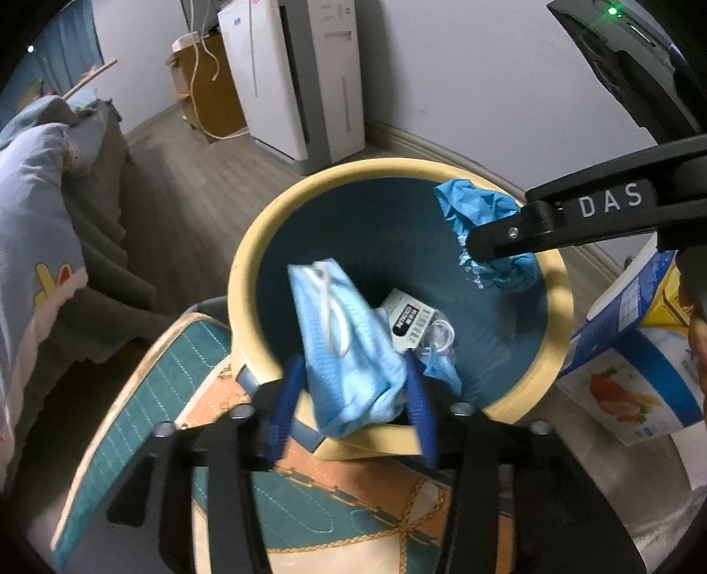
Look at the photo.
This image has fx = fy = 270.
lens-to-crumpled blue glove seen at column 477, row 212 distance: 131 millimeters
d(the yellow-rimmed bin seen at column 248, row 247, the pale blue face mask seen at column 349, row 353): 130 millimeters
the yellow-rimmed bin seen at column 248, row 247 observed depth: 199 millimeters
